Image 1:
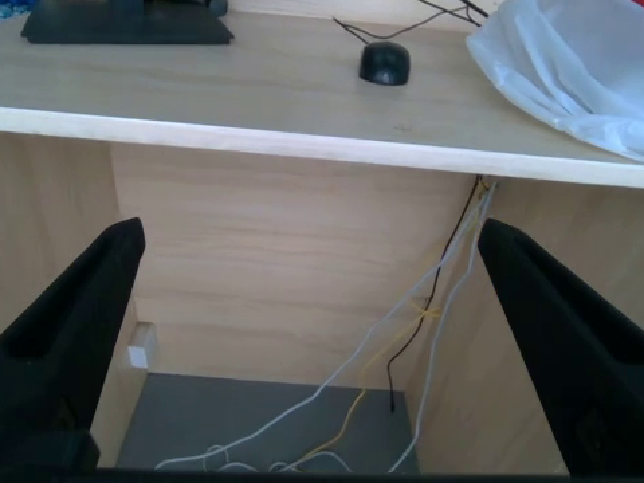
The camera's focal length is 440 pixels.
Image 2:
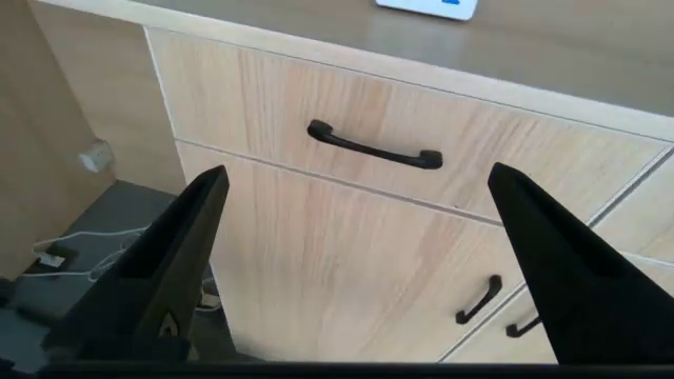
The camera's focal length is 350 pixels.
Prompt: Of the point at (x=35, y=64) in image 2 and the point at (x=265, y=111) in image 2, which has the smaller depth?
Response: point at (x=265, y=111) in image 2

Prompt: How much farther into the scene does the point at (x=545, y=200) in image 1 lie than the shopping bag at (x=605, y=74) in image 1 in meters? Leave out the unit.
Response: 0.325

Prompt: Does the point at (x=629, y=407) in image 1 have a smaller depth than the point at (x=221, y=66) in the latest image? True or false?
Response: True

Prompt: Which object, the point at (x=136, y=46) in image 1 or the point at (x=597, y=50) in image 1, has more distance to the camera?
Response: point at (x=136, y=46) in image 1

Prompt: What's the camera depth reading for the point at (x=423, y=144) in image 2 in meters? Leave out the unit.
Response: 0.336

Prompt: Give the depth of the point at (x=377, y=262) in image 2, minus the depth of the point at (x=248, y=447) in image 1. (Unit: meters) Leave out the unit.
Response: -0.521

